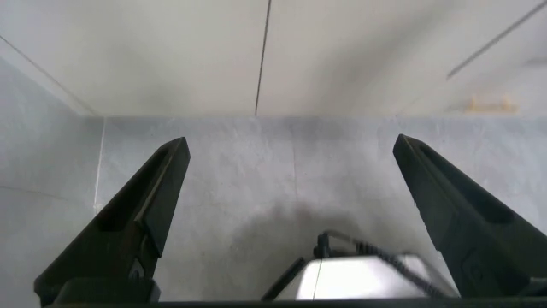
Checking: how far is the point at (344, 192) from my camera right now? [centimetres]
About 83.0 cm.

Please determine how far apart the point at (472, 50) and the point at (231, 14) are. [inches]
About 18.3 in.

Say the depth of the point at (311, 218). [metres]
About 0.796 m.

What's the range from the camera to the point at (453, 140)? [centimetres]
About 94.9 cm.

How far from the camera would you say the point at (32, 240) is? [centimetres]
About 52.8 cm.

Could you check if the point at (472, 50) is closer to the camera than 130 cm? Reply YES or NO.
YES.

